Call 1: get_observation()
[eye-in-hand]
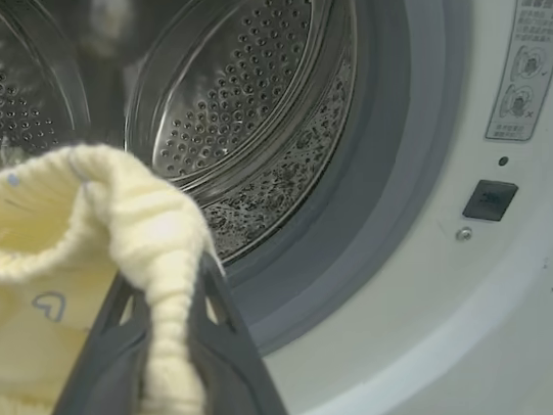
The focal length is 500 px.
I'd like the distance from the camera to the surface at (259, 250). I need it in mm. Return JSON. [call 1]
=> {"estimate_mm": 346}
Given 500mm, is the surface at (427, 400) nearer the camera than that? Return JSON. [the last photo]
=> {"estimate": true}
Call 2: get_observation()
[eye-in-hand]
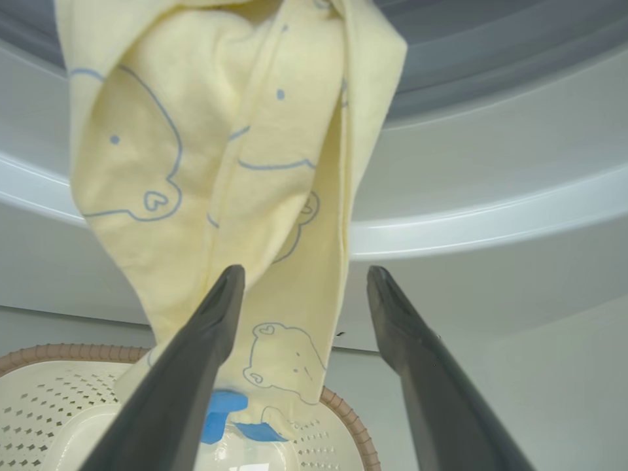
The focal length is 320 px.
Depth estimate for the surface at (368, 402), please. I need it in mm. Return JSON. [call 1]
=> {"estimate_mm": 357}
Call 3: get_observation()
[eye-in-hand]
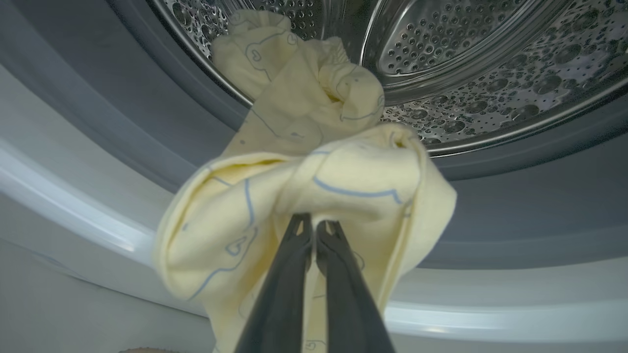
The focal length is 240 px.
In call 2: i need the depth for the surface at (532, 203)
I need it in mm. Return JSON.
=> {"estimate_mm": 163}
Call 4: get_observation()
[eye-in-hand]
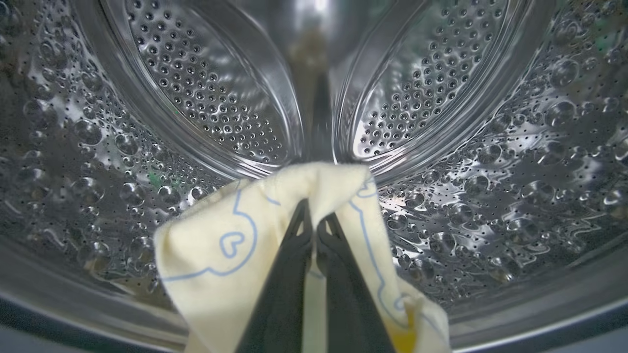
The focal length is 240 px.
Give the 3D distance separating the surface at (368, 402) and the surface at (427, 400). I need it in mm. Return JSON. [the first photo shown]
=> {"estimate_mm": 38}
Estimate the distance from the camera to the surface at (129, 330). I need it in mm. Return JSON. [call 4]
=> {"estimate_mm": 122}
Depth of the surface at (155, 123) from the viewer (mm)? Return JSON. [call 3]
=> {"estimate_mm": 126}
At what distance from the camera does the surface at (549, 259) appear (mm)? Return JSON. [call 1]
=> {"estimate_mm": 309}
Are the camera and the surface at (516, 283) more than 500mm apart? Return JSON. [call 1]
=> {"estimate": false}
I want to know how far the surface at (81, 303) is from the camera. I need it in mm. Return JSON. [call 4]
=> {"estimate_mm": 111}
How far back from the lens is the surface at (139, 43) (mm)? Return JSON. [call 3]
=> {"estimate_mm": 134}
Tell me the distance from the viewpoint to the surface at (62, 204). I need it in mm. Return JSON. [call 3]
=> {"estimate_mm": 151}
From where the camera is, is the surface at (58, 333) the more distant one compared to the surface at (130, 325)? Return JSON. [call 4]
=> {"estimate": false}
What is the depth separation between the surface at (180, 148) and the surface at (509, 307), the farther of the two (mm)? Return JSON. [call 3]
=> {"estimate_mm": 28}
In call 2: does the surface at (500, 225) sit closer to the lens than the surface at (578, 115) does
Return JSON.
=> {"estimate": false}
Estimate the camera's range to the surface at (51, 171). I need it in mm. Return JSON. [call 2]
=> {"estimate_mm": 162}
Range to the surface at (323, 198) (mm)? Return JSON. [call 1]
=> {"estimate_mm": 314}
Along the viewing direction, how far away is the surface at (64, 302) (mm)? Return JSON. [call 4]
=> {"estimate_mm": 105}
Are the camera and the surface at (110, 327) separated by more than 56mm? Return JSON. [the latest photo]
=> {"estimate": true}
